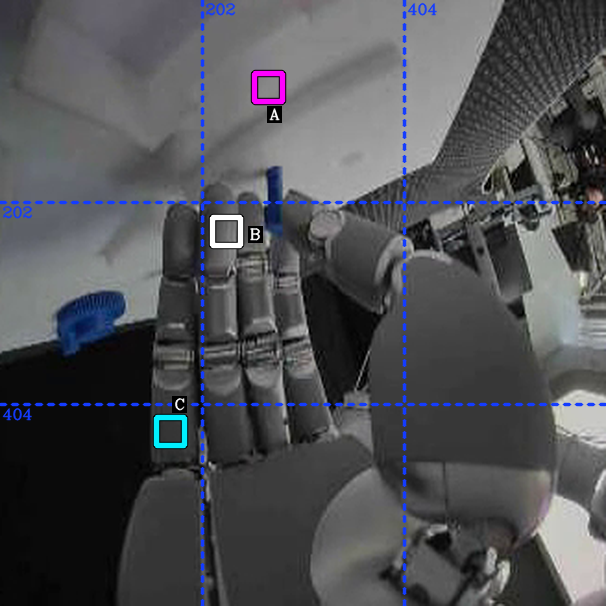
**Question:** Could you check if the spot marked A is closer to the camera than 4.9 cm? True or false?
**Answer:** false

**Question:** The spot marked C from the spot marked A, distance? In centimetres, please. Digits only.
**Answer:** 10.3

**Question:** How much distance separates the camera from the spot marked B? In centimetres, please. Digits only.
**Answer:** 9.5

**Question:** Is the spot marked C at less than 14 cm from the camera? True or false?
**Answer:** true

